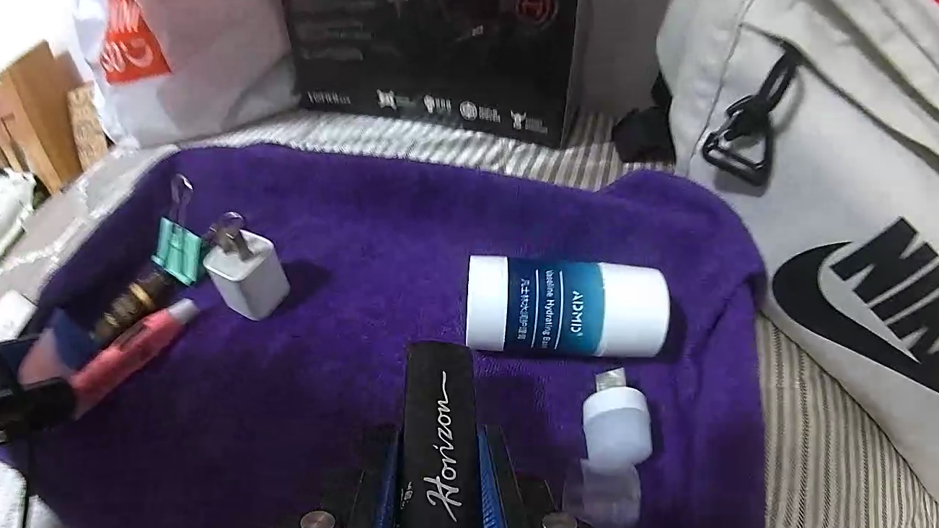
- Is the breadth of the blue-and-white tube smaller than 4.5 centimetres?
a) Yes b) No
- a
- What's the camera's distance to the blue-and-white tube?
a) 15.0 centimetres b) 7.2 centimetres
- a
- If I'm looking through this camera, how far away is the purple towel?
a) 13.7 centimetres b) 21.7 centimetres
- b
